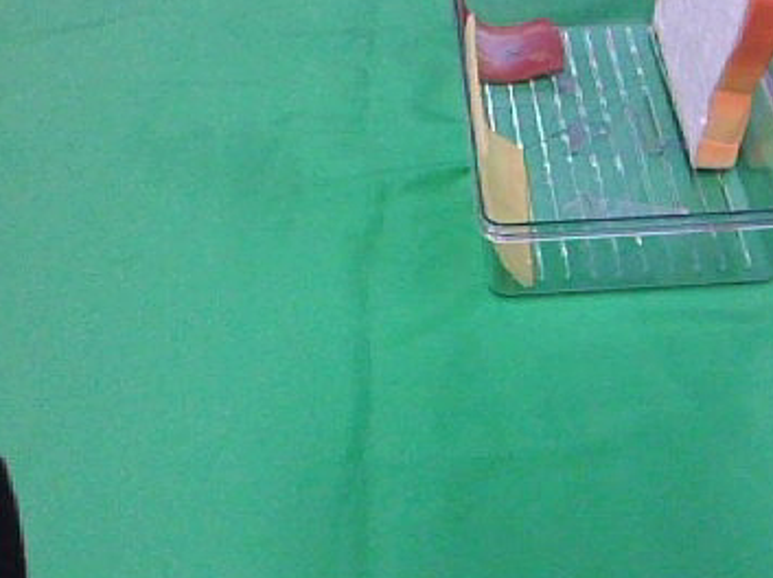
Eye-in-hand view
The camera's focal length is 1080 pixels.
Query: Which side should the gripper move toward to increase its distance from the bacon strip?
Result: Left.
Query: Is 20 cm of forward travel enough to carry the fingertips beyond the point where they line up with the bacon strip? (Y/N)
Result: N.
